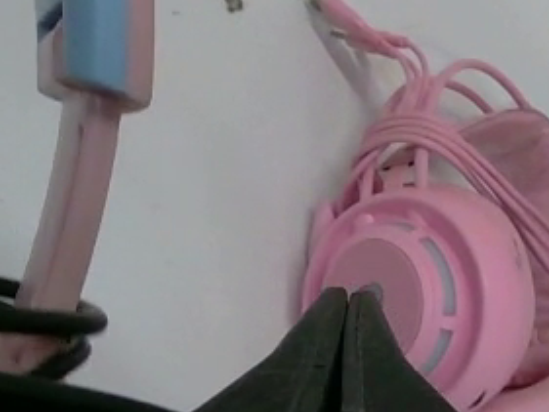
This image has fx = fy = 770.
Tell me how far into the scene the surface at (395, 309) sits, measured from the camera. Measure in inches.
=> approximately 11.7 in
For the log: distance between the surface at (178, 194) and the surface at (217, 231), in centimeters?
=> approximately 2.4 cm
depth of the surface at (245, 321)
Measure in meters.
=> approximately 0.349 m
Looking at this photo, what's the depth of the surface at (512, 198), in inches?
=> approximately 13.8 in
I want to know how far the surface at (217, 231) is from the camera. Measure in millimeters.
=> approximately 352 mm
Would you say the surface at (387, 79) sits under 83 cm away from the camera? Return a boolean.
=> true
